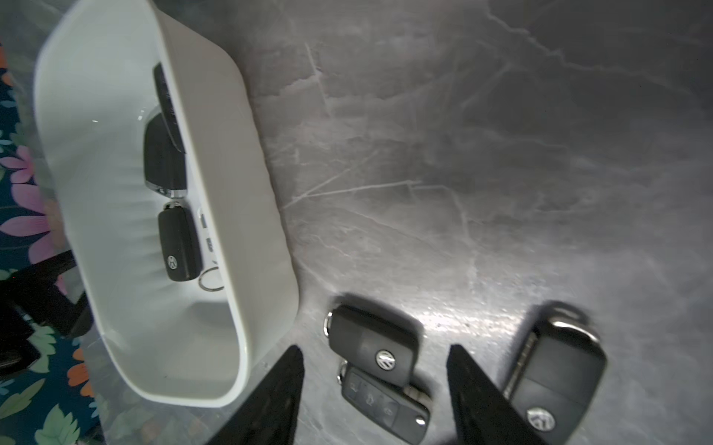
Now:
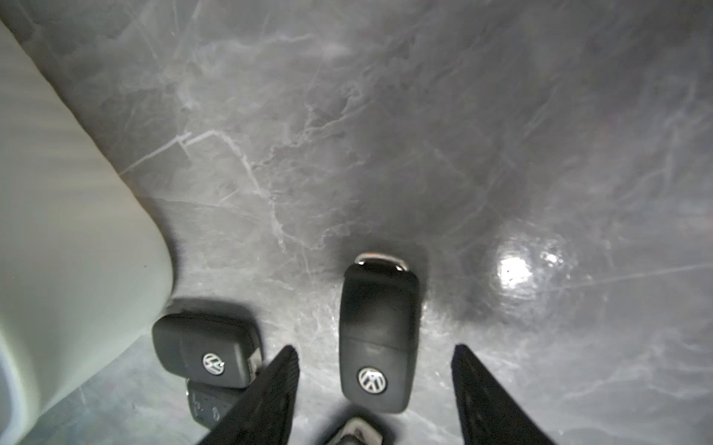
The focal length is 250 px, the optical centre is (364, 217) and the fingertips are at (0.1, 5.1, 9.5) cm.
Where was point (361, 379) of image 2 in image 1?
[530, 415]
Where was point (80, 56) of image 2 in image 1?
[345, 102]
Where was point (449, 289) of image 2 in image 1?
[621, 365]
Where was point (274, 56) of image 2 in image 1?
[523, 151]
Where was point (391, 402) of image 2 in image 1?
[553, 440]
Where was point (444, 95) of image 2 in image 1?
[672, 222]
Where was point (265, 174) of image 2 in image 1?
[479, 230]
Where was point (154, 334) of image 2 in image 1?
[334, 318]
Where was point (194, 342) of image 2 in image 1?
[375, 338]
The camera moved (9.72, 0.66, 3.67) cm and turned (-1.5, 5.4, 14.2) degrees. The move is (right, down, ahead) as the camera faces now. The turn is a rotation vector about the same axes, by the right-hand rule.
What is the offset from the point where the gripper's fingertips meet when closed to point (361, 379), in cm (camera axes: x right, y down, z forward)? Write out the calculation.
Same point in image 1: (530, 415)
Lens distortion: small
Corrected for the turn = (530, 415) rotated by (1.5, -5.4, -14.2) degrees = (534, 353)
Disparity in x = 534 - 361 = 173 px
Pixels from centre = 534 - 364 = 170 px
Depth = (focal length * move right - pixels from centre * move ahead) / disparity = (250 * 9.72 - 170 * 3.67) / 173 = (2430 - 623.9) / 173 = 1806.1 / 173 = 10.4 cm
Right of the camera ≈ -0.1 cm
Down from the camera ≈ 6.3 cm
Offset = (right, down, depth) - fingertips = (-0.1, 6.3, 10.4) - (0.1, 5.1, 9.5) = (-0.2, 1.2, 0.9) cm
Between the fingers? maybe
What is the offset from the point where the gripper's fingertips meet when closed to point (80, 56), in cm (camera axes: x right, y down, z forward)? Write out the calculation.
Same point in image 1: (345, 102)
Lens distortion: small
Corrected for the turn = (345, 102) rotated by (1.5, -5.4, -14.2) degrees = (291, 103)
Disparity in x = 291 - 80 = 211 px
Pixels from centre = 291 - 364 = -73 px
Depth = (focal length * move right - pixels from centre * move ahead) / disparity = (250 * 9.72 - (-73) * 3.67) / 211 = (2430 - (-267.91)) / 211 = 2697.91 / 211 = 12.8 cm
Right of the camera ≈ -14.6 cm
Down from the camera ≈ -7.7 cm
Offset = (right, down, depth) - fingertips = (-14.6, -7.7, 12.8) - (0.1, 5.1, 9.5) = (-14.7, -12.8, 3.3) cm
Between the fingers? no
